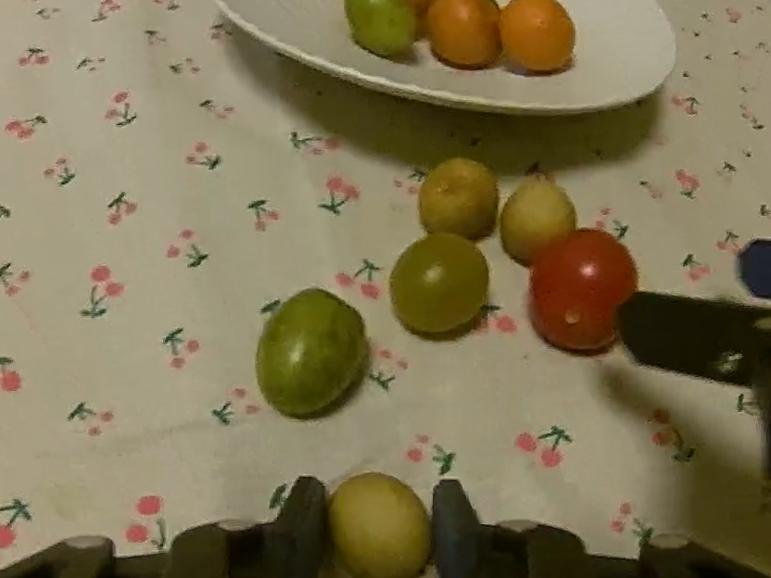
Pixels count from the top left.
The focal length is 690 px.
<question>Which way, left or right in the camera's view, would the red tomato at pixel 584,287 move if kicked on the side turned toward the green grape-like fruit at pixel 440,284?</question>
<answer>right</answer>
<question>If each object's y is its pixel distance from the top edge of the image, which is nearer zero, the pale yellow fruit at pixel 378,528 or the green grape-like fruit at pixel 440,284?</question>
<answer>the green grape-like fruit</answer>
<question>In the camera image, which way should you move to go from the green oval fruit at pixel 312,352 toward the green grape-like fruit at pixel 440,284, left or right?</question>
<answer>right</answer>
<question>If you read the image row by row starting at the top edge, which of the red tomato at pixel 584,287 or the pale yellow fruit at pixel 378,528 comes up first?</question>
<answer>the red tomato</answer>
